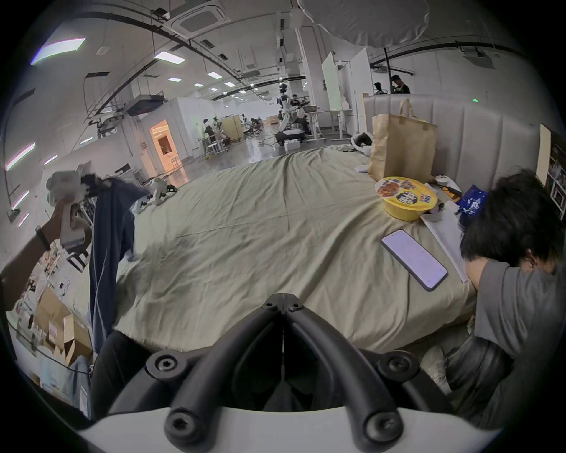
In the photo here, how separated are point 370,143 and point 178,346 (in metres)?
1.139

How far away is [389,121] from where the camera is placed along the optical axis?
37.8 cm

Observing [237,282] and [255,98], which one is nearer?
[237,282]

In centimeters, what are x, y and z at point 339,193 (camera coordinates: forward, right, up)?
(53.7, 18.8, 11.3)

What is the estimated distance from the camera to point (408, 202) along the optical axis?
345mm

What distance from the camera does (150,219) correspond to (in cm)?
75.3

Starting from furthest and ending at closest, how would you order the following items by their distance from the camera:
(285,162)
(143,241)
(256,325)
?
(285,162) → (143,241) → (256,325)

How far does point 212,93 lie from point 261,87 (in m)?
2.093

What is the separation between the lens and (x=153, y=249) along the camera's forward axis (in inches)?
19.62

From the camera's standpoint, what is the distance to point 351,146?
97.4cm

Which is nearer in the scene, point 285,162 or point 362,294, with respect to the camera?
point 362,294

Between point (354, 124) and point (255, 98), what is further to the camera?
point (255, 98)

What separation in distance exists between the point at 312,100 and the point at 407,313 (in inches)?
241.42

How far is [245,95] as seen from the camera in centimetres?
544.4

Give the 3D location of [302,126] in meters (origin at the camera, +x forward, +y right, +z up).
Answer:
(4.187, 0.543, 2.828)

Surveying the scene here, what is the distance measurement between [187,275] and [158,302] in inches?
4.23

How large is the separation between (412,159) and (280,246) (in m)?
0.524

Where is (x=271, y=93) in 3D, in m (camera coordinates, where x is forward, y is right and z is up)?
(5.410, -0.476, 5.417)

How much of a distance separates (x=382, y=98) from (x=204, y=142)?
651.7cm

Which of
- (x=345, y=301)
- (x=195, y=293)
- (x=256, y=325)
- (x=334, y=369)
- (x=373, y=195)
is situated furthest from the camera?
(x=373, y=195)

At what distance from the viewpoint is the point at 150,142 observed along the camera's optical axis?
5096 millimetres

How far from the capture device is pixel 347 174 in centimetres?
64.4

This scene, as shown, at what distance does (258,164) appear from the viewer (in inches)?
40.87
